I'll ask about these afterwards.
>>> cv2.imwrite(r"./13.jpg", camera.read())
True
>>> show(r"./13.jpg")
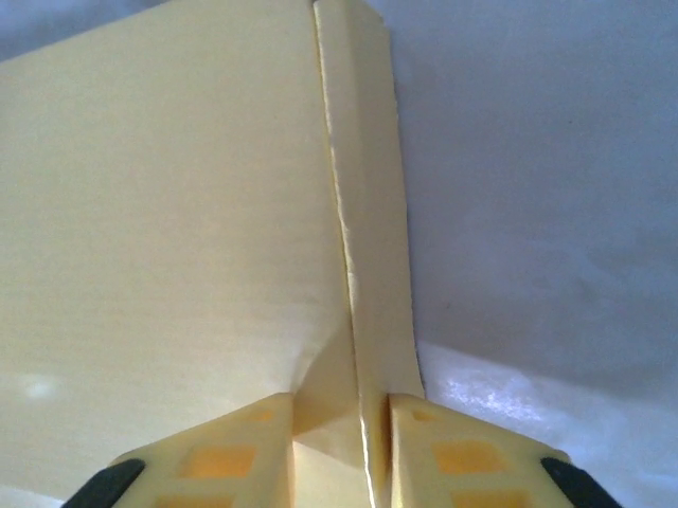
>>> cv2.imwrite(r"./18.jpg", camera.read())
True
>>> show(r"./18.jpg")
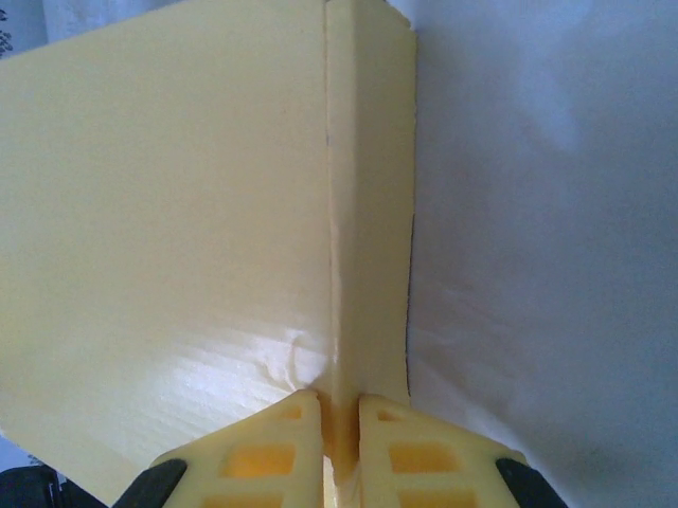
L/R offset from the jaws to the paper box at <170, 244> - 46 millimeters left
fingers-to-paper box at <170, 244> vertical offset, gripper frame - 27 millimeters up
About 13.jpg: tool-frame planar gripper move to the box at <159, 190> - 48 millimeters left; 41 millimeters up
